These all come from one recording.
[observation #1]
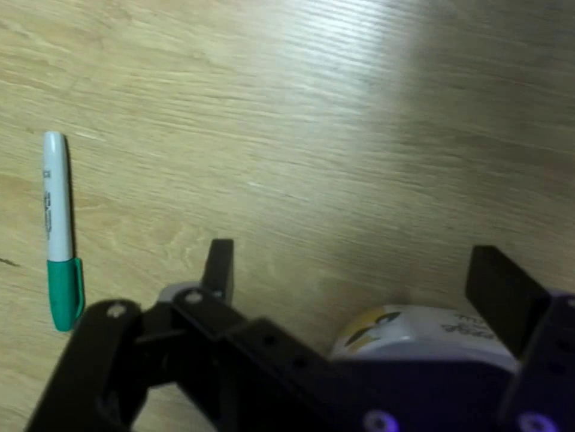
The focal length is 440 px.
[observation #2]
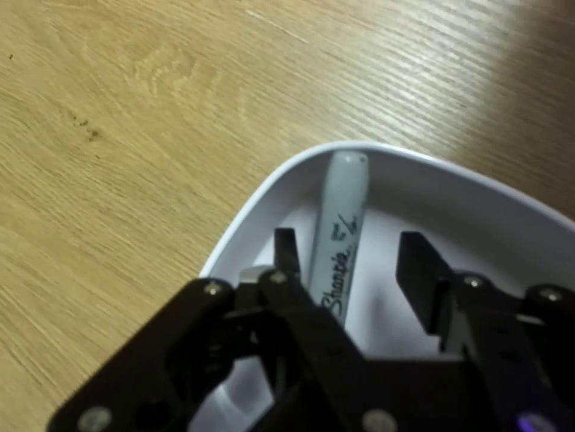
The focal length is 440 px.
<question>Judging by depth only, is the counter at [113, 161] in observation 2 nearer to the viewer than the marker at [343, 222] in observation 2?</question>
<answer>no</answer>
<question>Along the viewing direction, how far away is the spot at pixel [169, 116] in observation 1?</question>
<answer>I'd say 28.5 cm.</answer>
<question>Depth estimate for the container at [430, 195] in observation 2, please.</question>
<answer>I'd estimate 20.8 cm.</answer>
